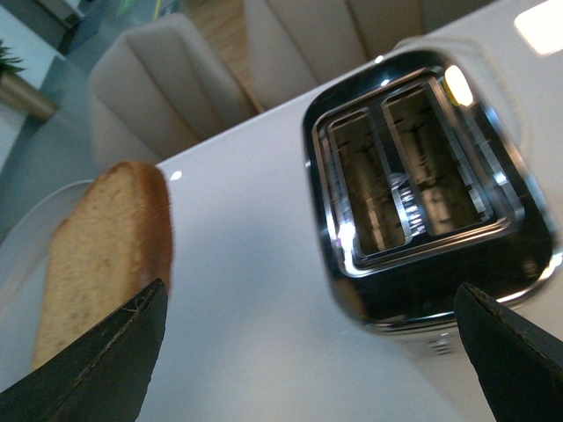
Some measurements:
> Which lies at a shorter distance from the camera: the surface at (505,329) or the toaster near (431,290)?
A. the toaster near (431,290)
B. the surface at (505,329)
B. the surface at (505,329)
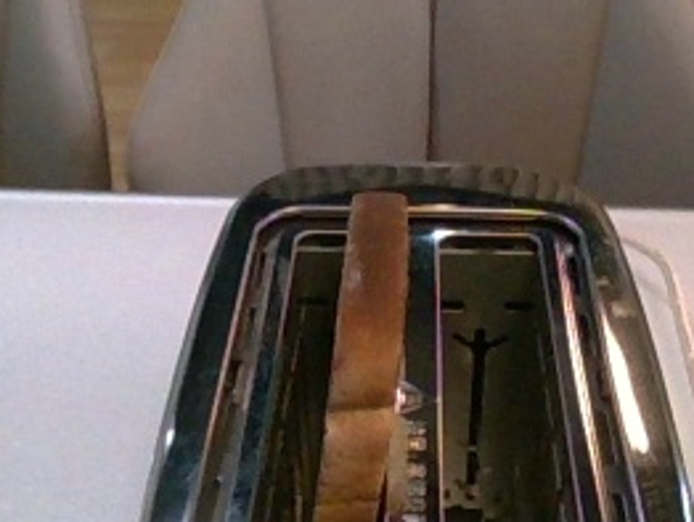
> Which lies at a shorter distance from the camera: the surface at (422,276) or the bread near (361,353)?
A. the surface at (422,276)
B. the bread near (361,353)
B. the bread near (361,353)
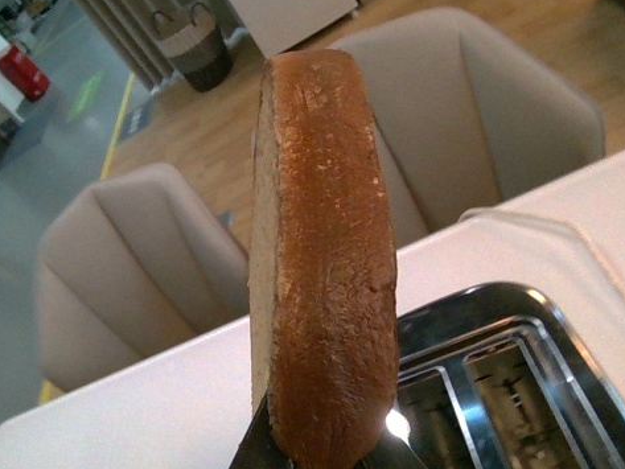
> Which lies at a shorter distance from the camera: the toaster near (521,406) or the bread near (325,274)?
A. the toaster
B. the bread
B. the bread
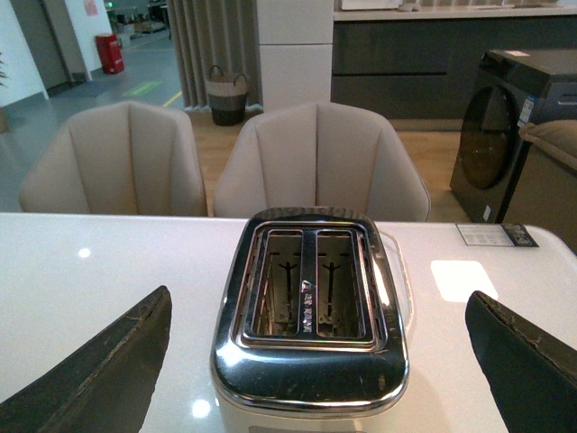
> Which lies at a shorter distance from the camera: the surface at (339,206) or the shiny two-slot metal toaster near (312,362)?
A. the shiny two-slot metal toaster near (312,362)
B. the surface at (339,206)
A. the shiny two-slot metal toaster near (312,362)
